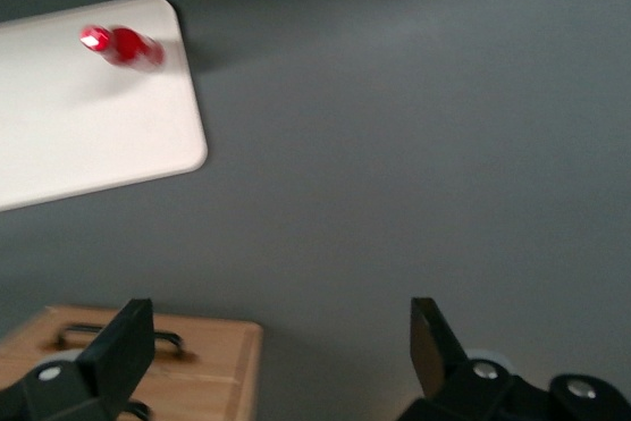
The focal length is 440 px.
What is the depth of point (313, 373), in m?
0.73
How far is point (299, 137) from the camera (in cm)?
68.2
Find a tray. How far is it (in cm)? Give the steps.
Pixel: (62, 121)
Edges: (48, 15), (84, 193)
Apparent span = sqrt((84 - 48)^2 + (193 - 15)^2) = 182 px
Real span: about 26.9 cm
Depth = focal length * real span / apparent span = 440 * 26.9 / 182 = 65.0 cm
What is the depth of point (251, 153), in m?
0.68
